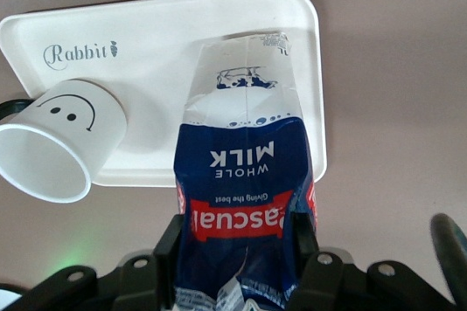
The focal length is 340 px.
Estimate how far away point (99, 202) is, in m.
0.461
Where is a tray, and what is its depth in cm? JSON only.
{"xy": [135, 47], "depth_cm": 31.2}
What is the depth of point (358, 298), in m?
0.103
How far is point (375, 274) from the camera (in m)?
0.104
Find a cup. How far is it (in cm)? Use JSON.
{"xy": [62, 135], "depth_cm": 27.7}
